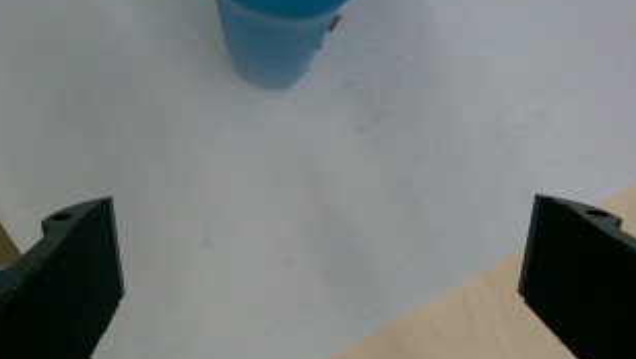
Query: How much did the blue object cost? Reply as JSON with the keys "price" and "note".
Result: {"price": null, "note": "The price can't be told from the photo."}
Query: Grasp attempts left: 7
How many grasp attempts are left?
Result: There are 7 grasp attempts left.
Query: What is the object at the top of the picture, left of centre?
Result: A blue cup-like container
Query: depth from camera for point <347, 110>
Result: From the lens, point <347, 110> is about 0.274 meters away.
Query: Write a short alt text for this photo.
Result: A blue cup-like container stands on a pale surface in front of two black gripper fingers.
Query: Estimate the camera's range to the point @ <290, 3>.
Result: The point @ <290, 3> has a depth from the camera of 0.112 meters.
